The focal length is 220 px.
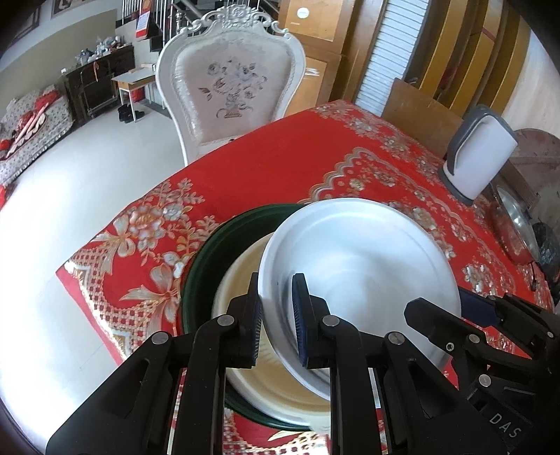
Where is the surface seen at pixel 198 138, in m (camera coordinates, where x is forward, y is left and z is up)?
(0.659, 0.268, 0.313)

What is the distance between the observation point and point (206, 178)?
29.5 centimetres

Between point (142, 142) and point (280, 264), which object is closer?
point (280, 264)

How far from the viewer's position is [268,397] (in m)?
0.10

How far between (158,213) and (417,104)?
107.9 centimetres

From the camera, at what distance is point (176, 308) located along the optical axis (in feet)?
0.62

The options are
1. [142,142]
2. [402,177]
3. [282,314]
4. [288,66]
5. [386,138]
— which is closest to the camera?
[282,314]

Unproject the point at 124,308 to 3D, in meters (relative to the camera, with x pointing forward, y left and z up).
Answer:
(0.173, 0.159, -0.082)

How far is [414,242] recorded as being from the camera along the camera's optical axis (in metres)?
0.14

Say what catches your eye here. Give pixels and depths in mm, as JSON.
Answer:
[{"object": "white bowl", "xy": [361, 266], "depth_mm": 151}, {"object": "cream plate", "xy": [273, 374], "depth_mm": 108}, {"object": "green dish", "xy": [207, 259], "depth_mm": 140}]

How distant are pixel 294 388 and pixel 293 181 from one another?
0.27 metres

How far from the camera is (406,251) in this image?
0.14 meters

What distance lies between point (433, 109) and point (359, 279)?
3.355 ft

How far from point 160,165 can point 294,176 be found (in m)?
1.42

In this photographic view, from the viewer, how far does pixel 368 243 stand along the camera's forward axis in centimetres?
15.0

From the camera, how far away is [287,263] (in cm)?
12.5

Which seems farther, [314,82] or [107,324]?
[314,82]

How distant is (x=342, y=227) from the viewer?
14.6 centimetres
